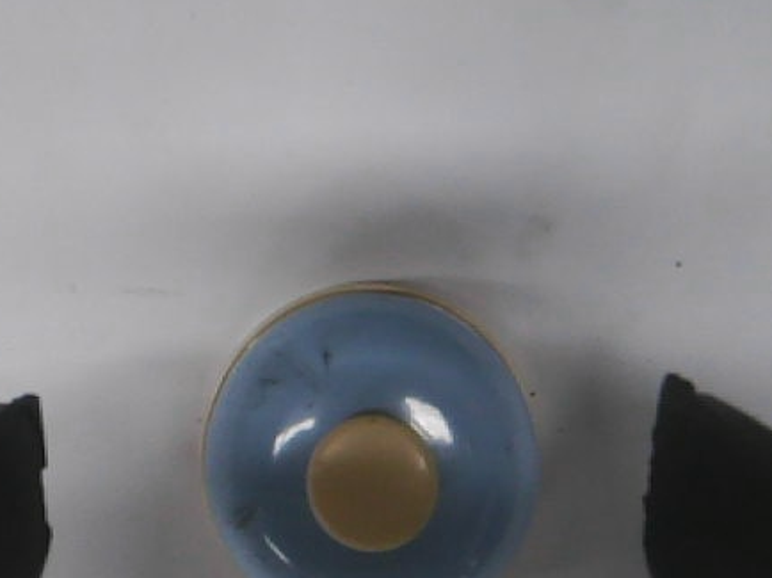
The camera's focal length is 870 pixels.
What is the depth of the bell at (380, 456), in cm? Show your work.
Actual span ≈ 5.6 cm
Opposite edges: (206, 486), (532, 431)
Apparent span = sqrt((532 - 206)^2 + (486 - 431)^2) = 331 px
Distance = focal length * actual span / apparent span = 870 * 5.6 / 331 = 14.7 cm
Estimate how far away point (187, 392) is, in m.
0.18
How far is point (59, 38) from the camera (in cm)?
19.0
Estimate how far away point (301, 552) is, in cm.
14.2
